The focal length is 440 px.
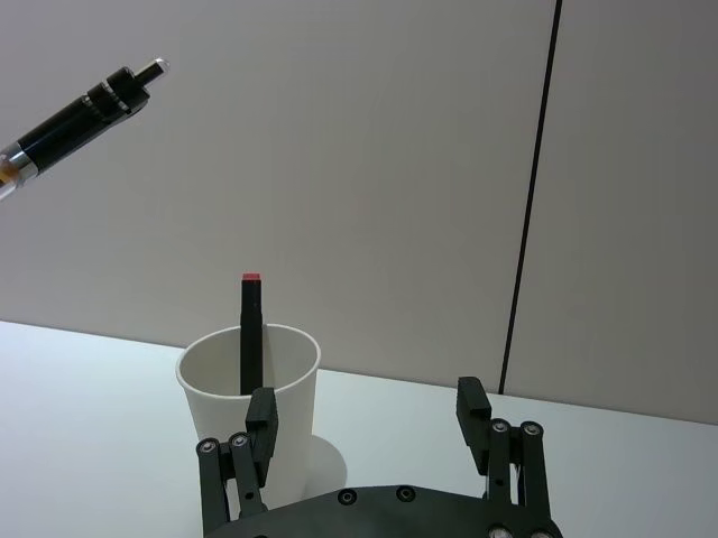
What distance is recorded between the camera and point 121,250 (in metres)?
0.482

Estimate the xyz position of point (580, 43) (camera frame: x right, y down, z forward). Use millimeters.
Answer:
(165, -167, 322)

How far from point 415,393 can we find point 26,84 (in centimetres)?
49.6

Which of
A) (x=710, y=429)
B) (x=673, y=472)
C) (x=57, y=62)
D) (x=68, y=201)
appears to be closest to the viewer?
(x=673, y=472)

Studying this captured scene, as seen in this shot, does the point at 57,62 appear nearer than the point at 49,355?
Yes

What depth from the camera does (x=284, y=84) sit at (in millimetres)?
384

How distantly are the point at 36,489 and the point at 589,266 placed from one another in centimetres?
46.7

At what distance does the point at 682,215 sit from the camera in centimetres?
34.1

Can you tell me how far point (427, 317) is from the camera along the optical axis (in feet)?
1.383

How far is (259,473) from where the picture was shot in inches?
5.46

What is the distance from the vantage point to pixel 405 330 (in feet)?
1.414

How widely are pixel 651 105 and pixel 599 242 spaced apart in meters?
0.108

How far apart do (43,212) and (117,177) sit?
113 mm

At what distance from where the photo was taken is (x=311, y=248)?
42.8cm

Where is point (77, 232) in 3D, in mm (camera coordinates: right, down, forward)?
(-310, -41, 487)

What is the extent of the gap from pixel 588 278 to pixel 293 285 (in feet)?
0.887

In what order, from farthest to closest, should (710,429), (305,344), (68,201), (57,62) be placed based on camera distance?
(68,201) → (57,62) → (710,429) → (305,344)

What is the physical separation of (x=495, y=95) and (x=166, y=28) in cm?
29.3

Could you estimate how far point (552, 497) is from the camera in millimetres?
323

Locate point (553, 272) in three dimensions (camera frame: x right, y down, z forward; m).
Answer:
(0.170, 0.003, 0.379)

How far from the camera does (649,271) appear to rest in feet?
1.181

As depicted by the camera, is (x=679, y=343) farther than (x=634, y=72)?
Yes

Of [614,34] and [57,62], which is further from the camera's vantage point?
[57,62]
